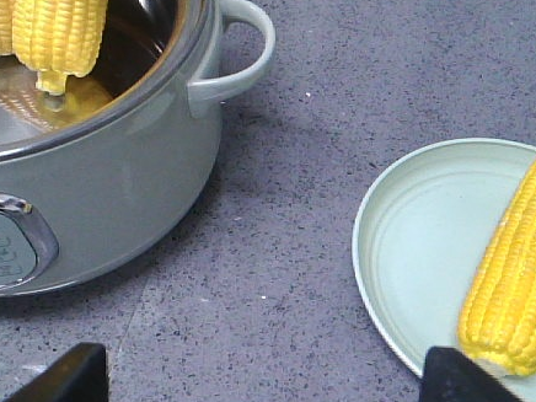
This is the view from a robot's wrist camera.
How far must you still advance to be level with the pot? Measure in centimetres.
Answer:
15.5 centimeters
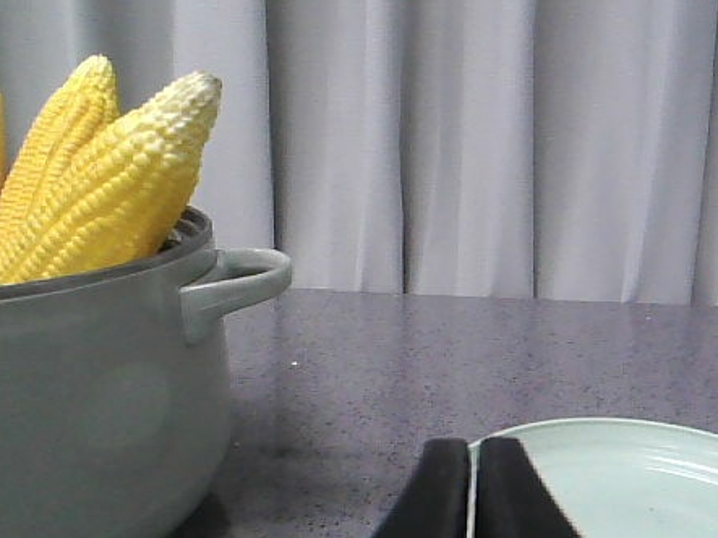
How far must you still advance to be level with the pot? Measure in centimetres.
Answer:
15.5 centimeters
